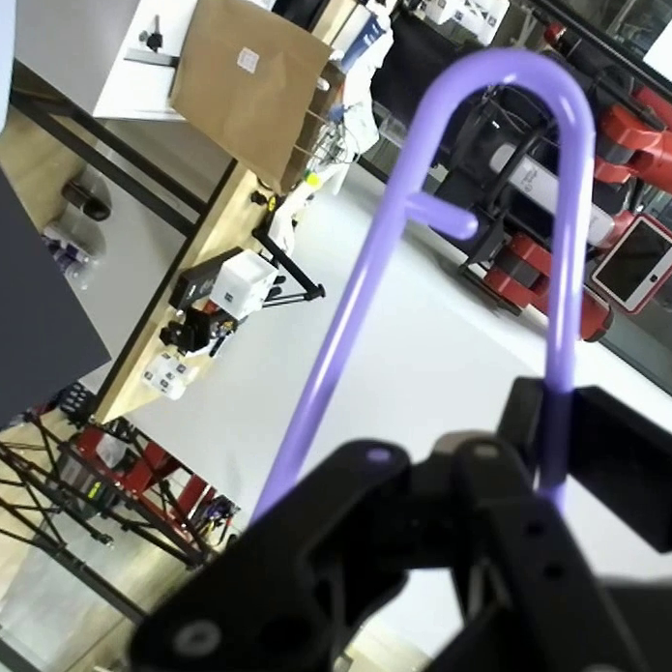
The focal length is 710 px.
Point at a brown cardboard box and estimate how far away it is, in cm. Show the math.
Pixel: (248, 98)
Endpoints: (180, 59), (323, 122)
Size in the image = √((323 - 180)² + (122 - 59)²) = 156 px
Actual size ≈ 29.4 cm
Distance from the camera = focal length · actual size / size in the image = 710 · 29.4 / 156 = 133.8 cm
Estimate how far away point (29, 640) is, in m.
4.347
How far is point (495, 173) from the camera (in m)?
2.233
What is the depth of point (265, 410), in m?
2.320
